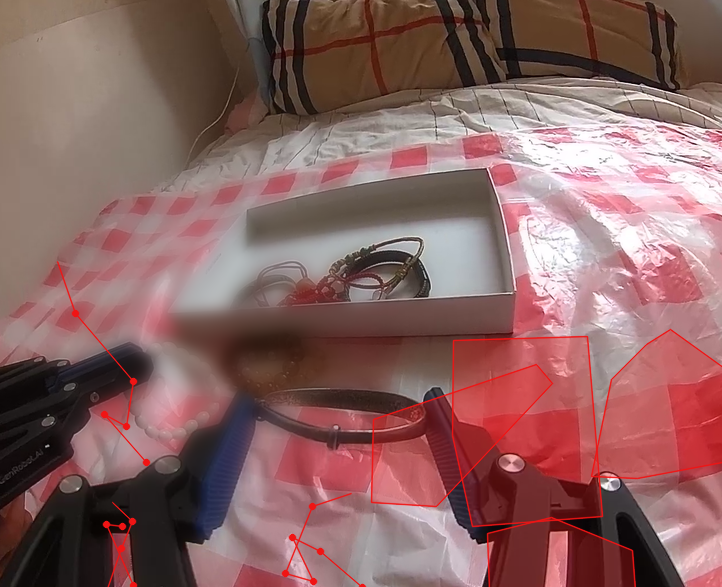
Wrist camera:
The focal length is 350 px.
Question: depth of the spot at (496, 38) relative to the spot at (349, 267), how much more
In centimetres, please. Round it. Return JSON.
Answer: {"answer_cm": 35}

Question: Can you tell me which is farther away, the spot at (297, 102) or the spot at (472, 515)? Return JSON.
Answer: {"answer": "spot at (297, 102)"}

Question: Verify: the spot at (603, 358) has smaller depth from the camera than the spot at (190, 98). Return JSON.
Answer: {"answer": true}

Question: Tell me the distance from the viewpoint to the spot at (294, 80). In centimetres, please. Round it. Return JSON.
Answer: {"answer_cm": 82}

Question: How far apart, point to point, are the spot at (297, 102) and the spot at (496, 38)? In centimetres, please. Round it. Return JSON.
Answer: {"answer_cm": 57}

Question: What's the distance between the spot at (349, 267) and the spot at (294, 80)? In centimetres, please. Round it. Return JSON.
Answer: {"answer_cm": 79}

